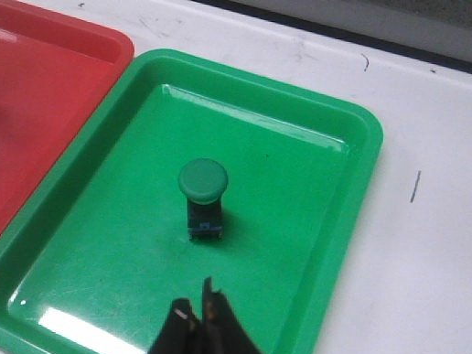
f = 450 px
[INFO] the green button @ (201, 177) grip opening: 0.037 meters
